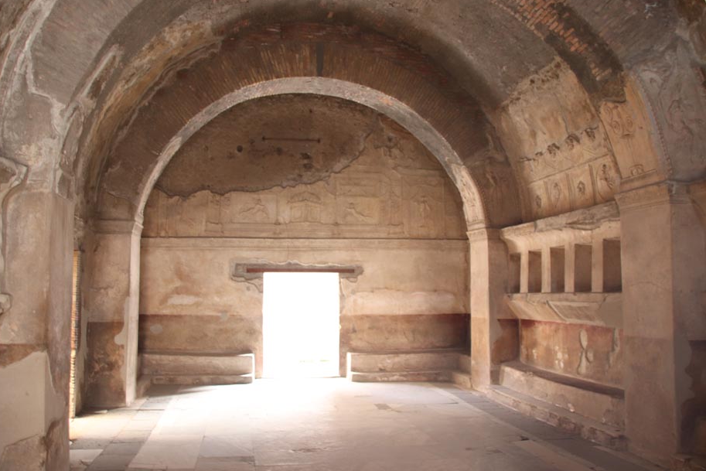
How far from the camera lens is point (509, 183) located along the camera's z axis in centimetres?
837

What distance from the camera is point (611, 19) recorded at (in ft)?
17.2

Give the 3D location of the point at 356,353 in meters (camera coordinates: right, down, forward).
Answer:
(0.05, 1.82, 9.84)

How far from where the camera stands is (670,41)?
505 cm

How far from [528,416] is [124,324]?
4.86 metres

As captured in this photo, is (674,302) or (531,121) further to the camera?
(531,121)

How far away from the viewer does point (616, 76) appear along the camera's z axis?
18.0 feet

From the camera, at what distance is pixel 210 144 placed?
9.84 m

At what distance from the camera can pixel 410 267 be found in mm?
10382

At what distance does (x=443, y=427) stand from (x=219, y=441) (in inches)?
89.4

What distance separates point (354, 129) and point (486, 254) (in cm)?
310

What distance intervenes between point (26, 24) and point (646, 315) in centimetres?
524

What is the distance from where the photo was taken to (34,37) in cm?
425

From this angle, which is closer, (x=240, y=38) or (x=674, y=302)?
(x=674, y=302)

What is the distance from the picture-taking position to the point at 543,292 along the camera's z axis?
7.54 meters

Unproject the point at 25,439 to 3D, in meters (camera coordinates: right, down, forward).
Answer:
(-2.21, 1.38, 4.35)

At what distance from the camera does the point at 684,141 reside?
17.3ft

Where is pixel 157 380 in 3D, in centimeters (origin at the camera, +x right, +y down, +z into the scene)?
(-286, 212, 937)

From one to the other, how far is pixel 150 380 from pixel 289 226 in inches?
120

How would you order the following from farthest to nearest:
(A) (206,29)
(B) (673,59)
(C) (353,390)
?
1. (C) (353,390)
2. (A) (206,29)
3. (B) (673,59)

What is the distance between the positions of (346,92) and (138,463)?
511 cm

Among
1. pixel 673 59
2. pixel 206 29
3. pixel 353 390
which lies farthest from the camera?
pixel 353 390

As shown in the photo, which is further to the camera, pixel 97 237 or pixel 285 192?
pixel 285 192
